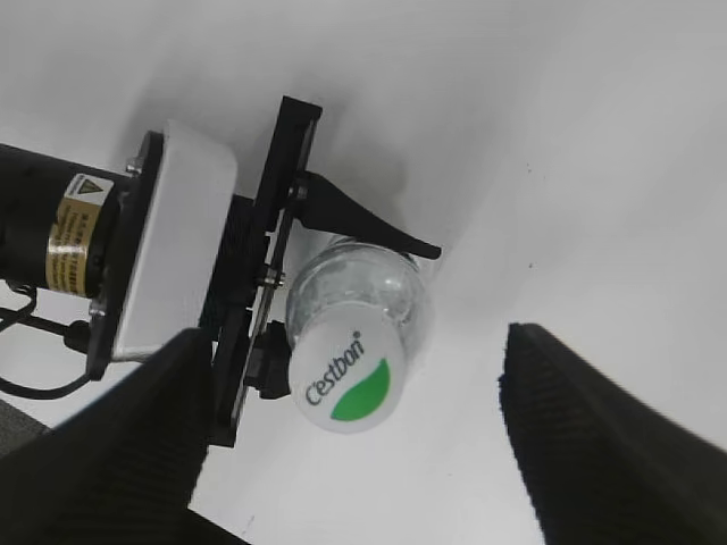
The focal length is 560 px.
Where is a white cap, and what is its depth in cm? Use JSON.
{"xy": [347, 375], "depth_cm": 14.8}
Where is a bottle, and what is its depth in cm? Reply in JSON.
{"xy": [357, 312], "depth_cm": 15.5}
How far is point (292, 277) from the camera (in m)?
0.327
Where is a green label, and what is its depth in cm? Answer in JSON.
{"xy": [365, 397], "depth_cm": 14.9}
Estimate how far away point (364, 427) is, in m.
0.150
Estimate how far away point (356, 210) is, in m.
0.248
